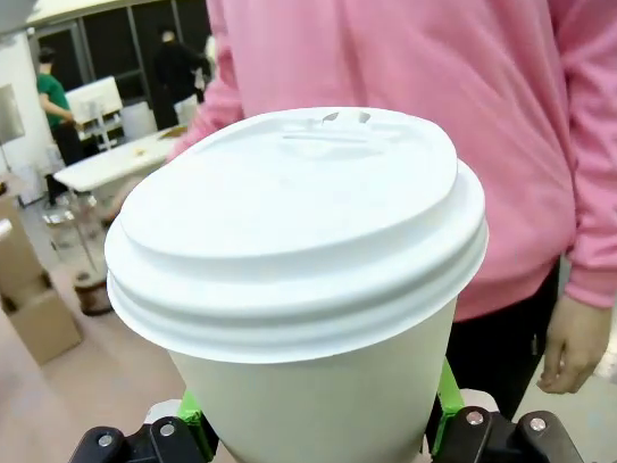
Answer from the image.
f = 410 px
Q: Estimate the distance that separates the cup at pixel (307, 280) and the point at (28, 164). Tell me briefly.
A: roughly 6.3 m
Q: What's the range from the camera to the point at (269, 454)? Tell me briefly.
A: 0.1 m, roughly.
Q: Between the point at (68, 150) and the point at (49, 38), how far is it? Tell me briefly.
A: It's about 2.4 m.
Q: How far away from the viewer does the point at (68, 141) sit? Tell me briefly.
A: Approximately 3.8 m.
